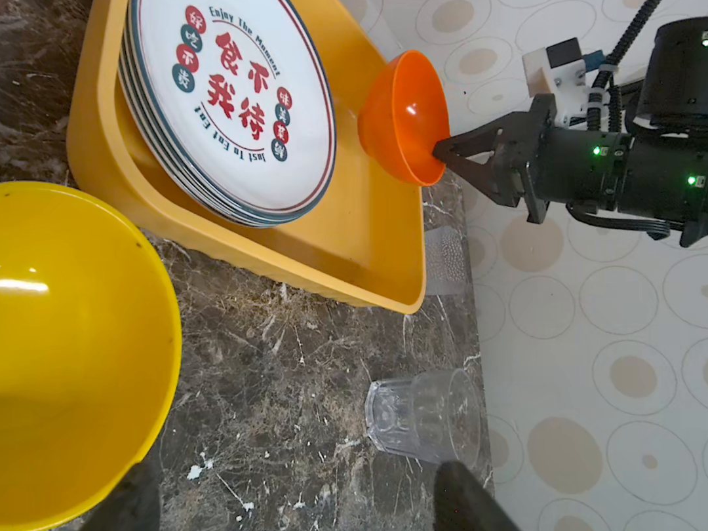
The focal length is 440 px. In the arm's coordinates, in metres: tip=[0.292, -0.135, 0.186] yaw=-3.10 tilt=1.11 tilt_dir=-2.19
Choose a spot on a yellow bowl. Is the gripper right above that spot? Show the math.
Yellow bowl: pixel (2, 358)
Spot straight below the gripper: (38, 451)
Error right in the picture ≈ -0.011 m
Error up in the picture ≈ 0.031 m
Picture right, in the arm's axes = (cos(yaw), sin(yaw)) = (cos(-3.10), sin(-3.10)) = (-0.999, -0.042)
Picture up, in the arm's axes = (-sin(yaw), cos(yaw)) = (0.042, -0.999)
Move = error right * picture right + error up * picture up = -0.011 * (-0.999, -0.042) + 0.031 * (0.042, -0.999) = (0.012, -0.031) m
Goal = tip + move = (0.292, -0.135) + (0.012, -0.031) = (0.304, -0.166) m
Distance to move = sqrt(0.012^2 + (-0.031)^2) = 0.033 m
Lined up (within 0.02 m)? 0.033 >= 0.02, so no
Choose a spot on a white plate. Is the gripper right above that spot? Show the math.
White plate: pixel (243, 105)
Spot straight below the gripper: (38, 451)
Error right in the picture ≈ 0.120 m
Error up in the picture ≈ 0.213 m
Picture right, in the arm's axes = (cos(yaw), sin(yaw)) = (cos(-3.10), sin(-3.10)) = (-0.999, -0.042)
Picture up, in the arm's axes = (-sin(yaw), cos(yaw)) = (0.042, -0.999)
Move = error right * picture right + error up * picture up = 0.120 * (-0.999, -0.042) + 0.213 * (0.042, -0.999) = (-0.111, -0.218) m
Goal = tip + move = (0.292, -0.135) + (-0.111, -0.218) = (0.181, -0.353) m
Distance to move = sqrt((-0.111)^2 + (-0.218)^2) = 0.245 m
Lined up (within 0.02 m)? 0.245 >= 0.02, so no
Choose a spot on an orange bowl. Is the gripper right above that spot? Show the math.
Orange bowl: pixel (409, 80)
Spot straight below the gripper: (38, 451)
Error right in the picture ≈ 0.257 m
Error up in the picture ≈ 0.277 m
Picture right, in the arm's axes = (cos(yaw), sin(yaw)) = (cos(-3.10), sin(-3.10)) = (-0.999, -0.042)
Picture up, in the arm's axes = (-sin(yaw), cos(yaw)) = (0.042, -0.999)
Move = error right * picture right + error up * picture up = 0.257 * (-0.999, -0.042) + 0.277 * (0.042, -0.999) = (-0.245, -0.288) m
Goal = tip + move = (0.292, -0.135) + (-0.245, -0.288) = (0.047, -0.423) m
Distance to move = sqrt((-0.245)^2 + (-0.288)^2) = 0.378 m
Lined up (within 0.02 m)? 0.378 >= 0.02, so no
